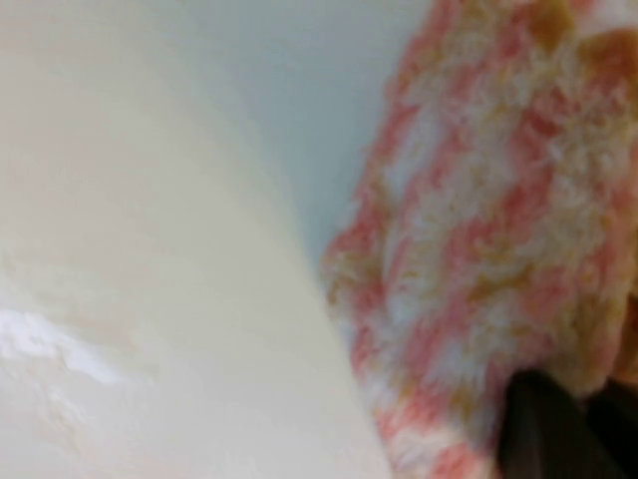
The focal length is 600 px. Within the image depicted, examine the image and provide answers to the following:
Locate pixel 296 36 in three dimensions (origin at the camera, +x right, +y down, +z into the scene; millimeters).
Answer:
(-4, -53, 153)

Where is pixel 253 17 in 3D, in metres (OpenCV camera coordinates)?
(-0.015, -0.059, 0.155)

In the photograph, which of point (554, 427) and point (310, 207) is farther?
point (310, 207)

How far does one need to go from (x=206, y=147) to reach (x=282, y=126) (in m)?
0.02

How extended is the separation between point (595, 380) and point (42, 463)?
0.18 metres

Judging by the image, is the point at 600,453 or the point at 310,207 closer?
the point at 600,453

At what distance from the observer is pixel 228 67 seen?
155 mm

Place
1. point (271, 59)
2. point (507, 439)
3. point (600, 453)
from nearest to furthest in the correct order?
point (600, 453)
point (507, 439)
point (271, 59)

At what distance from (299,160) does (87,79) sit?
6.2cm

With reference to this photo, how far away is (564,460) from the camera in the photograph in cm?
8.2

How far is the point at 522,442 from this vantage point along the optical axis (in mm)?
102

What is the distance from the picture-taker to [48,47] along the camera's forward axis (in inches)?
6.45

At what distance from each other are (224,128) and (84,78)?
0.04 metres

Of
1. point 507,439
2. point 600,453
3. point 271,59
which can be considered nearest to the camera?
point 600,453

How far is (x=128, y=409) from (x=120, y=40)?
0.11 m

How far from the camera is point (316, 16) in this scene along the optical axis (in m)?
0.15

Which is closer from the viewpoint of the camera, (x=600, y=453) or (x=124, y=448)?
(x=600, y=453)

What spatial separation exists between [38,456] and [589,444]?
0.18m

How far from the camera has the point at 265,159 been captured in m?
0.16

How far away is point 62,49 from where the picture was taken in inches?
6.42

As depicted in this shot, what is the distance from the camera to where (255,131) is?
6.21 inches

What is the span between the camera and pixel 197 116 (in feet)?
0.52

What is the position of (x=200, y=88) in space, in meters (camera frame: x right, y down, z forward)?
(-0.029, -0.041, 0.158)
